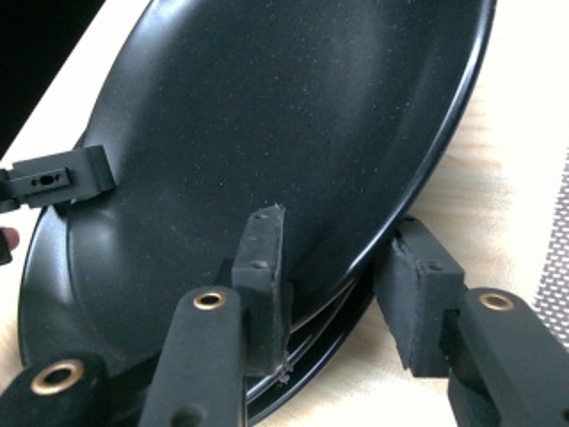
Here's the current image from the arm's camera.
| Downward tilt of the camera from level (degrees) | 49 |
